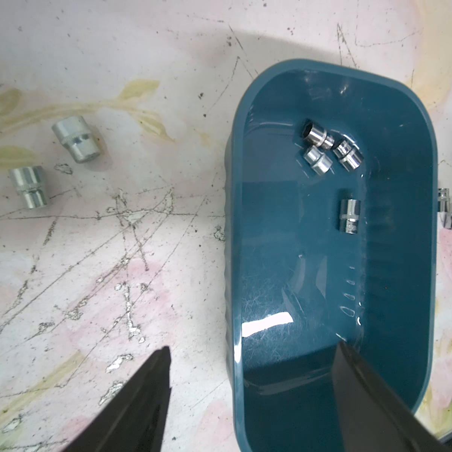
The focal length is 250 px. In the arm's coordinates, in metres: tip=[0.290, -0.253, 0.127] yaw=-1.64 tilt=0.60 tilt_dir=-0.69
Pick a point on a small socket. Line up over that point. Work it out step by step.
Small socket: at (71, 130)
Spot straight below the gripper: (201, 289)
Error right in the image ≈ -0.079 m
Error up in the image ≈ 0.101 m
Image right, in the arm's axes = (cos(yaw), sin(yaw)) = (cos(-1.64), sin(-1.64)) = (-0.069, -0.998)
Image up, in the arm's axes = (-sin(yaw), cos(yaw)) = (0.998, -0.069)
Move = error right · image right + error up · image up = -0.079 · (-0.069, -0.998) + 0.101 · (0.998, -0.069) = (0.106, 0.072) m
Goal = tip + move = (0.290, -0.253) + (0.106, 0.072) = (0.396, -0.181) m
Distance to move = √(0.106² + 0.072²) = 0.128 m
Lined up before the move (within 0.02 m)? 0.128 ≥ 0.02, so no
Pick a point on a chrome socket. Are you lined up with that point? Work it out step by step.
Chrome socket: at (26, 176)
Spot straight below the gripper: (201, 289)
Error right in the image ≈ -0.102 m
Error up in the image ≈ 0.075 m
Image right, in the arm's axes = (cos(yaw), sin(yaw)) = (cos(-1.64), sin(-1.64)) = (-0.069, -0.998)
Image up, in the arm's axes = (-sin(yaw), cos(yaw)) = (0.998, -0.069)
Move = error right · image right + error up · image up = -0.102 · (-0.069, -0.998) + 0.075 · (0.998, -0.069) = (0.082, 0.097) m
Goal = tip + move = (0.290, -0.253) + (0.082, 0.097) = (0.372, -0.156) m
Distance to move = √(0.082² + 0.097²) = 0.127 m
Lined up (within 0.02 m)? 0.127 ≥ 0.02, so no
